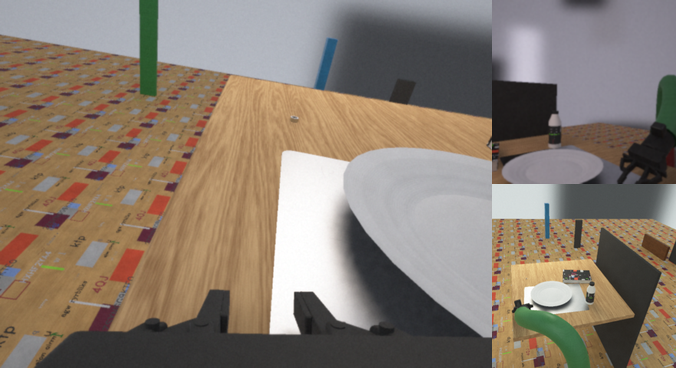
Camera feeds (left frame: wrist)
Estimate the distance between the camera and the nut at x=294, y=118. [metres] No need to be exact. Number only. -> 0.39
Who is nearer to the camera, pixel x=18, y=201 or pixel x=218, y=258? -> pixel x=218, y=258
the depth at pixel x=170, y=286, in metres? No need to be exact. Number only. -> 0.14
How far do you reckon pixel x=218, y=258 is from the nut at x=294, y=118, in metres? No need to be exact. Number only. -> 0.27
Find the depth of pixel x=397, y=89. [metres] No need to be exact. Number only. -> 2.41
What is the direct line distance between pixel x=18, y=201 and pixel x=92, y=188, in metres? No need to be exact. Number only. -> 0.29
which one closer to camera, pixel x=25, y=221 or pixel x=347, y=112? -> pixel x=347, y=112
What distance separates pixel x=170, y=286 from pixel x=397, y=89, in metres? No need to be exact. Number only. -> 2.67
